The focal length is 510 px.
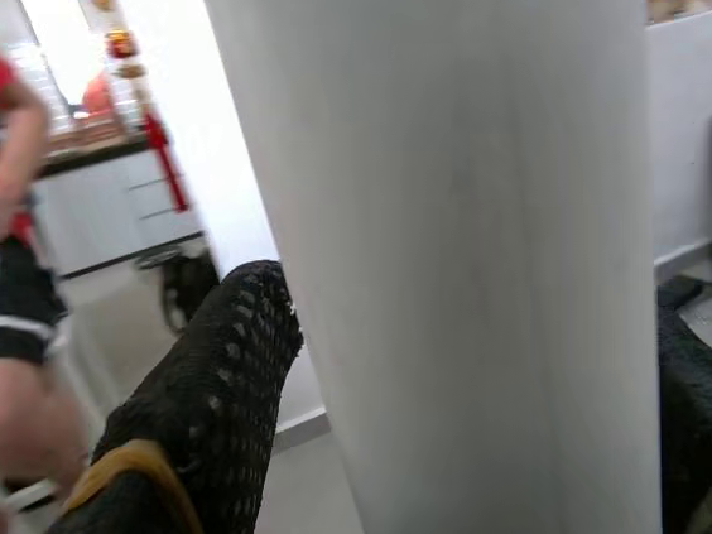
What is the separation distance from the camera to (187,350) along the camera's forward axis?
0.222 ft

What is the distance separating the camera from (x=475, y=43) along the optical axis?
6.8cm

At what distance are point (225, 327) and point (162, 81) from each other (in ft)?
3.091

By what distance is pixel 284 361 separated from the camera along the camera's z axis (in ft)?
0.271

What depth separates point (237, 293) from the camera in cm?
7.9

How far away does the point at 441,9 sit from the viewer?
69 millimetres

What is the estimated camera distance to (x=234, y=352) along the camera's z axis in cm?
6.8

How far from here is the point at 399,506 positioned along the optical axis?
0.208ft

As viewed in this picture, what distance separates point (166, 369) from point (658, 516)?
0.208 feet

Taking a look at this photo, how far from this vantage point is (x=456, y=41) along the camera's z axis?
0.070 meters

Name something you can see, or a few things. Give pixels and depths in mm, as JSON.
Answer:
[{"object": "leg", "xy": [474, 253], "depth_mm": 53}]

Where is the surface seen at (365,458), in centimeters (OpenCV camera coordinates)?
(0.1, 2.3, 6.3)

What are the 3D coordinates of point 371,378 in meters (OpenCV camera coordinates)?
(0.002, 0.013, 0.061)

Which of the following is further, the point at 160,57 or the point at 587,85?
the point at 160,57

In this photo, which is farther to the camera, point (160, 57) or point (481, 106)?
point (160, 57)

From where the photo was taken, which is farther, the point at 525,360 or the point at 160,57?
the point at 160,57

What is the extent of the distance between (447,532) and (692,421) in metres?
0.032
